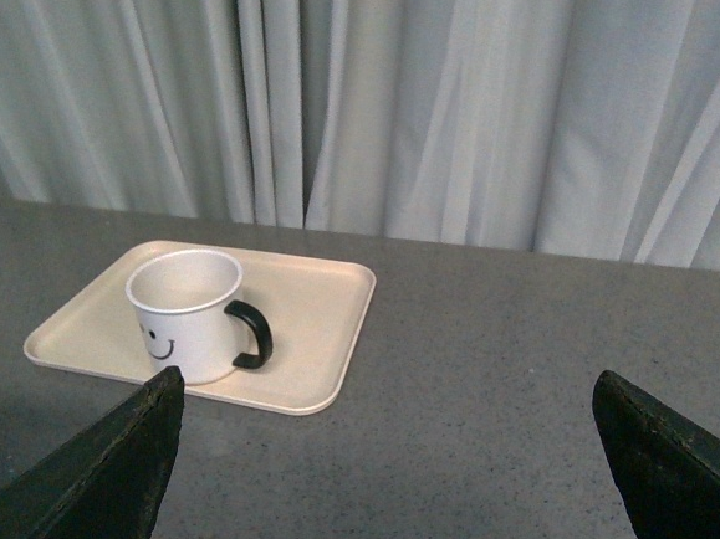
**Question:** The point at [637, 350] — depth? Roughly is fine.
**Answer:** 0.47 m

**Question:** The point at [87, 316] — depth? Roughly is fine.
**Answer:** 0.51 m

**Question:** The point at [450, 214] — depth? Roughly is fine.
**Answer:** 0.60 m

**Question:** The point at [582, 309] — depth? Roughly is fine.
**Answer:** 0.52 m

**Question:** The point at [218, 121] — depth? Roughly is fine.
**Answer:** 0.60 m

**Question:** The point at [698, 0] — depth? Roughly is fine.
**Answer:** 0.43 m

